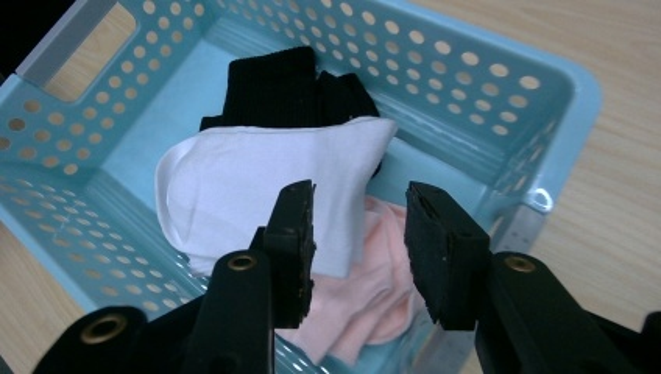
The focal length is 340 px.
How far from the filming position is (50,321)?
0.253 m

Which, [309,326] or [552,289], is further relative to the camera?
[309,326]

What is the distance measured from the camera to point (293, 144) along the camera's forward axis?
214mm

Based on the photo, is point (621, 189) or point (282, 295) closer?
point (282, 295)

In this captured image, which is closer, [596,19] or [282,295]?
[282,295]

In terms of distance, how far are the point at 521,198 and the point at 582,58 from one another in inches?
6.39

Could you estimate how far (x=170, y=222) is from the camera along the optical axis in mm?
224

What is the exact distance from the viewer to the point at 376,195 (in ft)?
0.744

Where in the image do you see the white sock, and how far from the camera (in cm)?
(258, 187), 21.5 cm

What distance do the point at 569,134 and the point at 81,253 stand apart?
0.816 ft

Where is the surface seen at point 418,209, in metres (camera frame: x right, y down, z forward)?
(0.024, 0.006, 0.091)

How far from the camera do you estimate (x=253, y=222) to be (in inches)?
8.48

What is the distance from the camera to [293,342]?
0.194 meters

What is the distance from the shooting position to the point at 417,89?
0.713 feet

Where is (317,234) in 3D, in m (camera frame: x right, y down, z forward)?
(-0.007, 0.028, 0.196)

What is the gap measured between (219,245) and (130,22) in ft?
0.845

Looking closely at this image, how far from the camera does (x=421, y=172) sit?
8.86 inches

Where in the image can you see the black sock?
[289, 89]

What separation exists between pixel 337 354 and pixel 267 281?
0.146 meters
